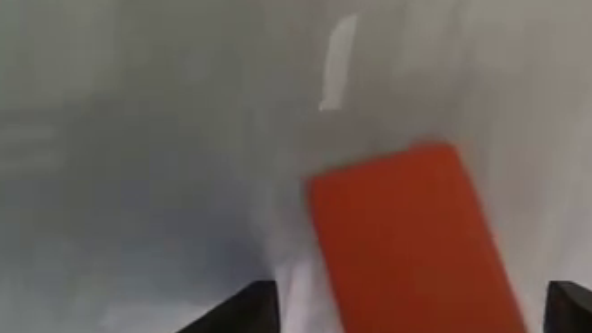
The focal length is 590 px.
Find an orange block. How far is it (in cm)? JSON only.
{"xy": [420, 287], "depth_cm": 10.5}
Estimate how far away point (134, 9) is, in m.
0.099
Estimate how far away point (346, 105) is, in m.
0.113
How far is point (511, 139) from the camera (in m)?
0.124
